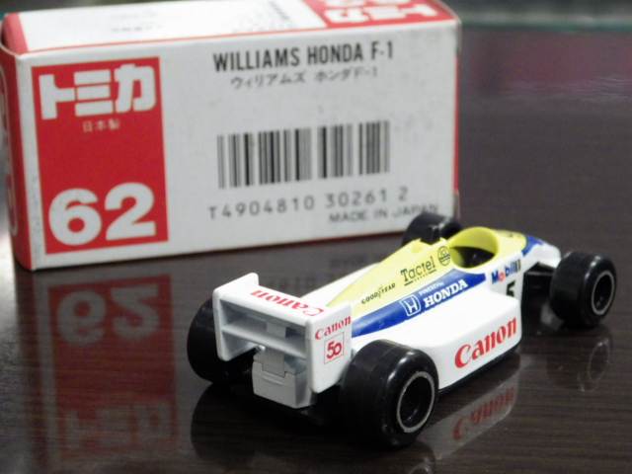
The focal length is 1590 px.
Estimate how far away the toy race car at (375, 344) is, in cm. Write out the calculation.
Opposite edges: (219, 385), (596, 255)
Real size: about 6.1 cm
Size in the image = sqrt((596 - 219)^2 + (385 - 255)^2) = 399 px
Distance = focal length * real size / size in the image = 1590 * 6.1 / 399 = 24.3 cm
